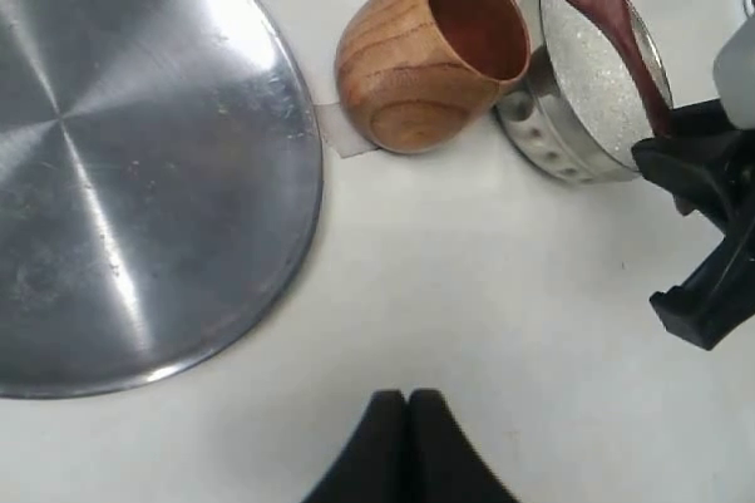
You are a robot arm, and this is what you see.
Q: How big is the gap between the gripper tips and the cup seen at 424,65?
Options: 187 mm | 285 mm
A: 187 mm
